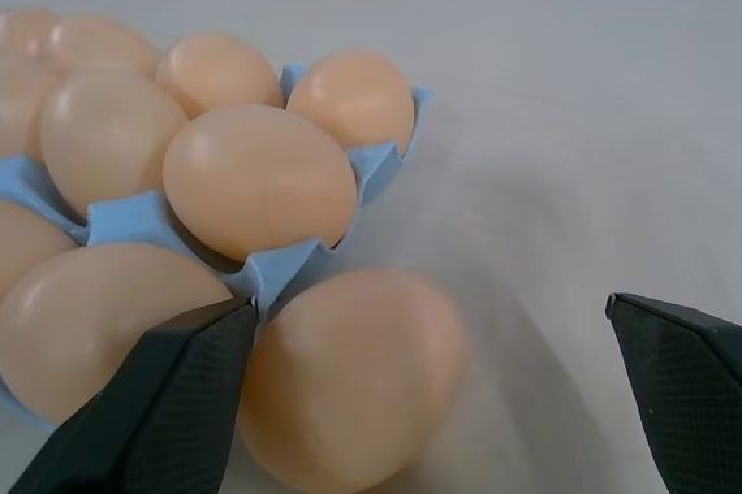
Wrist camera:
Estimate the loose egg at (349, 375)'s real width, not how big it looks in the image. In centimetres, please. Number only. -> 3.9
